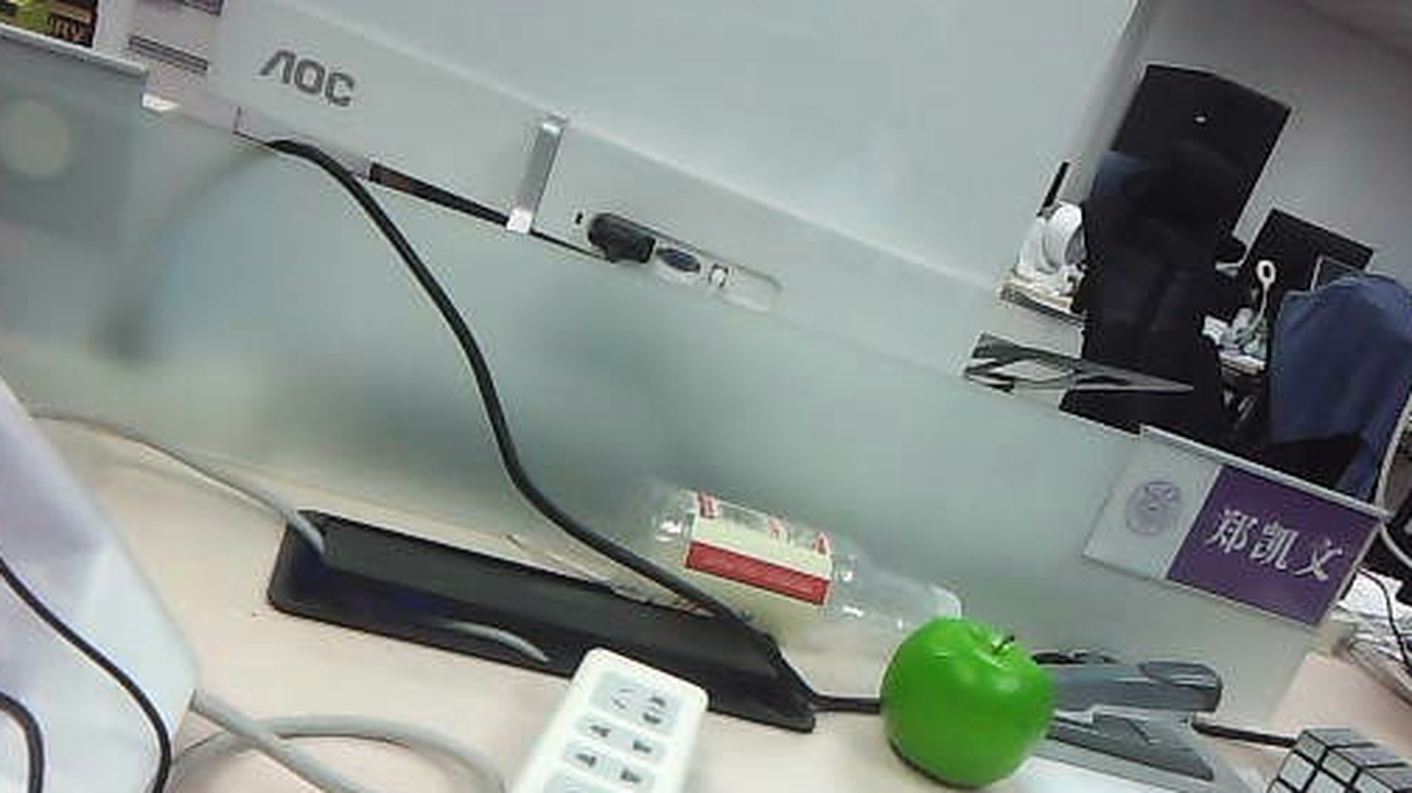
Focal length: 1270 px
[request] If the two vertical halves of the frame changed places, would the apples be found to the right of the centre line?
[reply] no
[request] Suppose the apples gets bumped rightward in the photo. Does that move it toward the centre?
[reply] no
